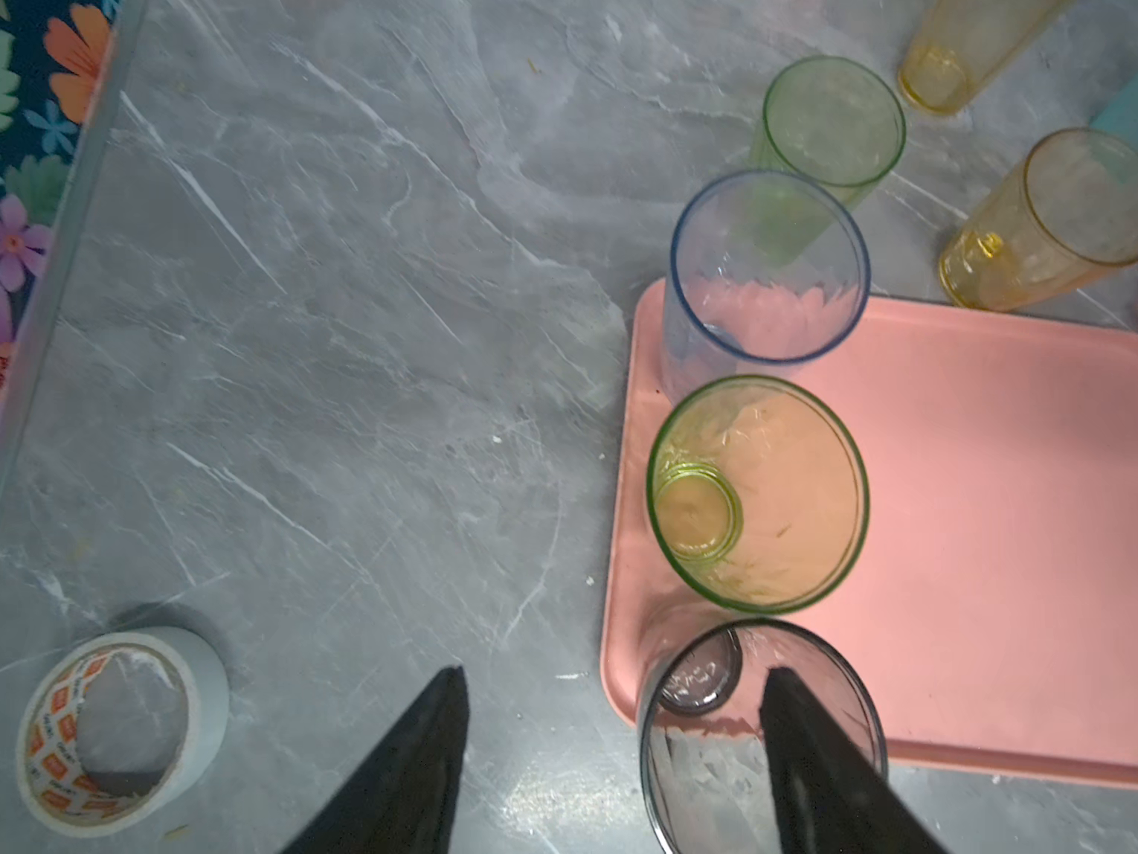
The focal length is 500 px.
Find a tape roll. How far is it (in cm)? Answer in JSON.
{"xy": [61, 793], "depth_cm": 26.0}
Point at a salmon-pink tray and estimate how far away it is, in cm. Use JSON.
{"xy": [1017, 617], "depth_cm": 31.6}
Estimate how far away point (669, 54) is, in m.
0.41
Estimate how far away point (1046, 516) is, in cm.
33.0
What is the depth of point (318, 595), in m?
0.30
